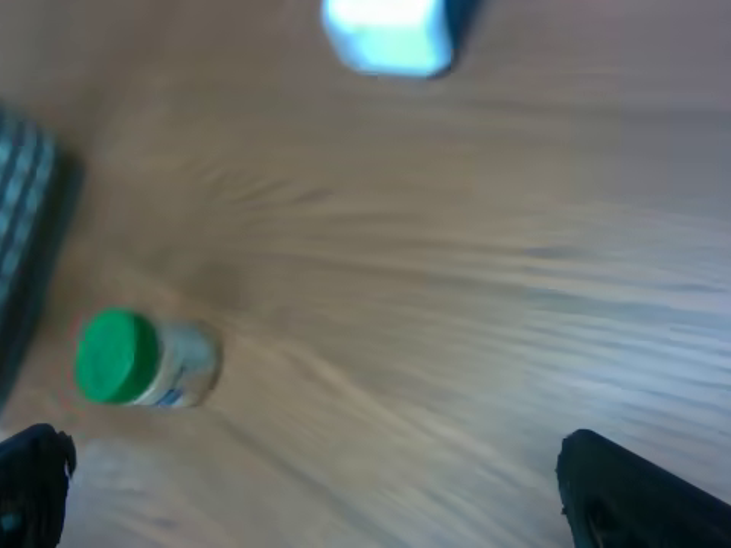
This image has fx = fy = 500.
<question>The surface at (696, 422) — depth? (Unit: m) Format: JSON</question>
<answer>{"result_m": 0.244}</answer>
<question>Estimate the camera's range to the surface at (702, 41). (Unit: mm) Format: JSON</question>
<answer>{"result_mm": 289}</answer>
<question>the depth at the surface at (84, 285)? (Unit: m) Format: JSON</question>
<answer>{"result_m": 0.507}</answer>
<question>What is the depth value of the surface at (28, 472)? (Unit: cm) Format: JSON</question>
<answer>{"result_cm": 7.7}</answer>
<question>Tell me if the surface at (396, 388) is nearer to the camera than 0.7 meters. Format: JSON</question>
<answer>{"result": true}</answer>
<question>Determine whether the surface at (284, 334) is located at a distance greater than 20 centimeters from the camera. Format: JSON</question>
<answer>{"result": true}</answer>
